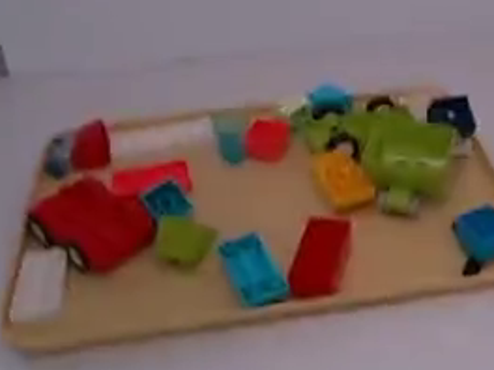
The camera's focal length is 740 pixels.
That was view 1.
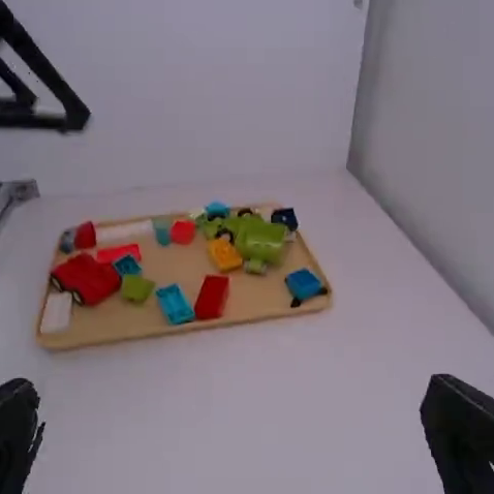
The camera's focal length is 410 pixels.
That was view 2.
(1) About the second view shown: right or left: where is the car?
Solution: left
